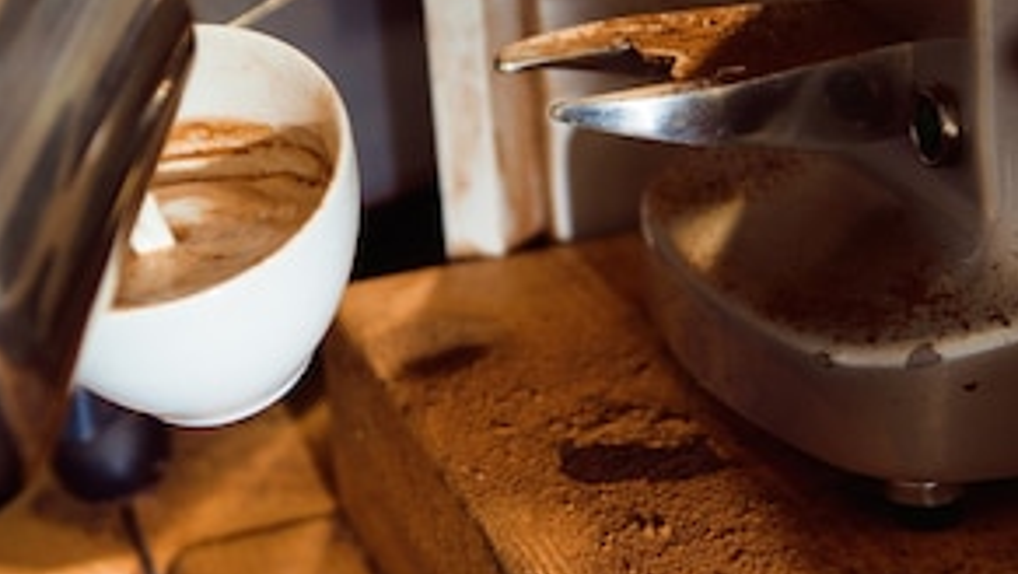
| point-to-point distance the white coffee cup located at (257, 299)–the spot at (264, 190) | 5.5 cm |
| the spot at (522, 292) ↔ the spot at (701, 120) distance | 18.0 cm |
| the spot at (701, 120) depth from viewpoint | 74.9 cm |
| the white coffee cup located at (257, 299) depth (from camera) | 67.1 cm |
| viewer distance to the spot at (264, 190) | 72.1 cm |
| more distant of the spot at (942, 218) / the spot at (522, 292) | the spot at (522, 292) |
